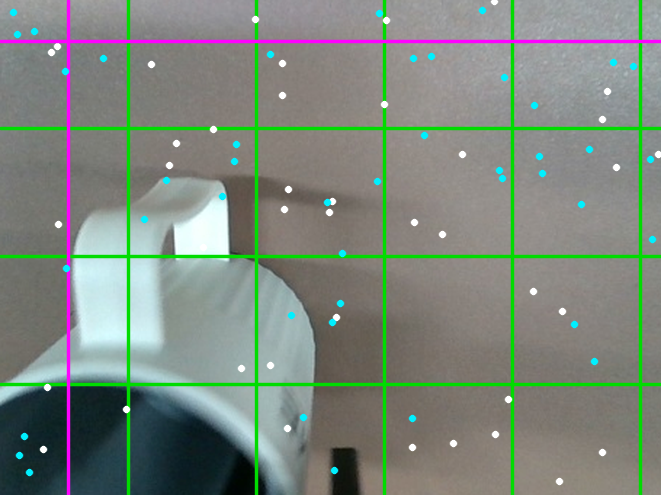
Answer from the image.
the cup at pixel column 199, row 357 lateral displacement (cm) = left by 2.2
